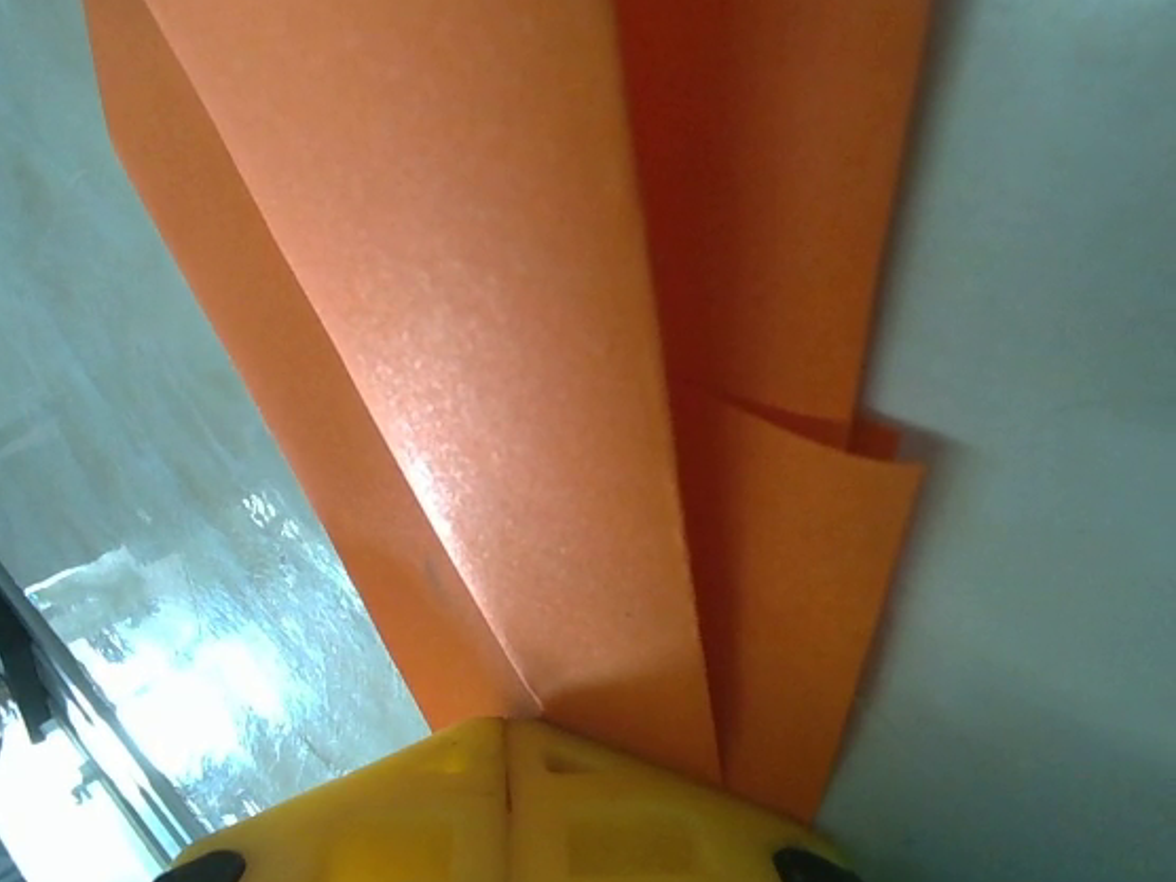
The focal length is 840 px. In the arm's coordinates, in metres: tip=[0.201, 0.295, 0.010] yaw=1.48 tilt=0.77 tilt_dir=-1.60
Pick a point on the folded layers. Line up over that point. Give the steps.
Folded layers: at (563, 314)
Spot straight below the gripper: (517, 752)
Error right in the picture ≈ 0.007 m
Error up in the picture ≈ 0.054 m
Picture right, in the arm's axes = (cos(yaw), sin(yaw)) = (cos(1.48), sin(1.48)) = (0.091, 0.996)
Picture up, in the arm's axes = (-sin(yaw), cos(yaw)) = (-0.996, 0.091)
Move = error right × picture right + error up × picture up = 0.007 × (0.091, 0.996) + 0.054 × (-0.996, 0.091) = (-0.053, 0.012) m
New position = tip + move = (0.201, 0.295) + (-0.053, 0.012) = (0.148, 0.307) m
Distance to move = √((-0.053)² + 0.012²) = 0.054 m
Already lined up (within 0.02 m)? 0.054 ≥ 0.02, so no
